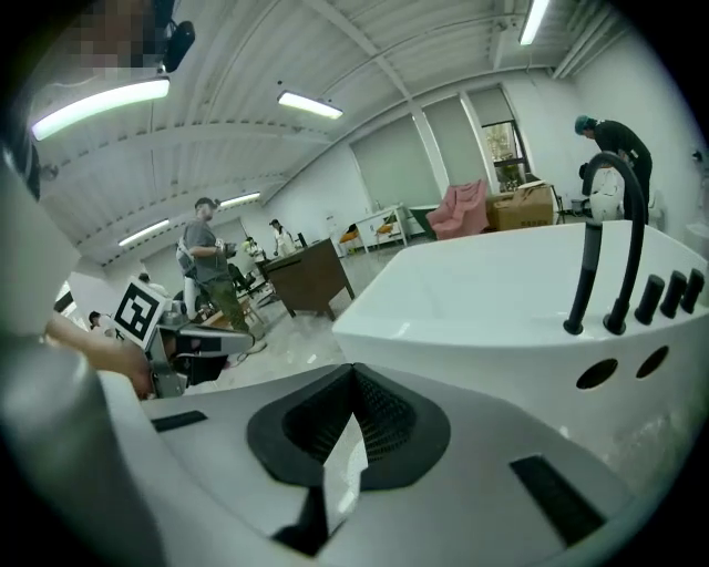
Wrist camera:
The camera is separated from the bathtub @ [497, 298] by 0.71m.
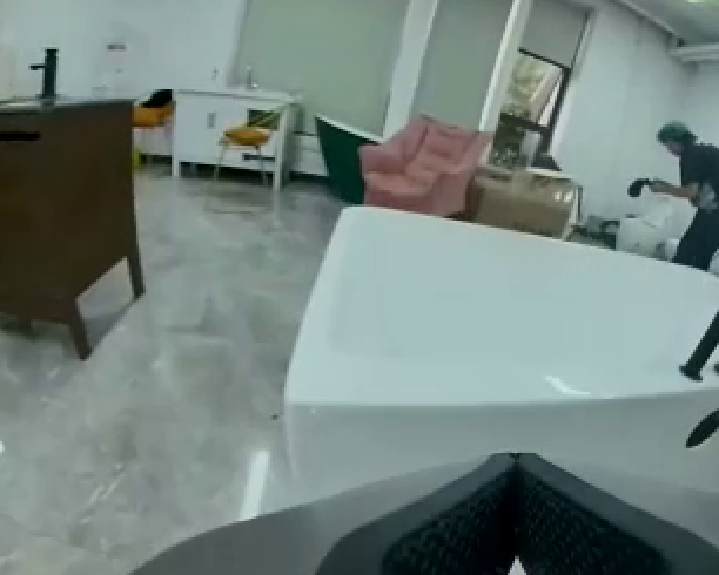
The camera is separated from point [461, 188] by 2.19m.
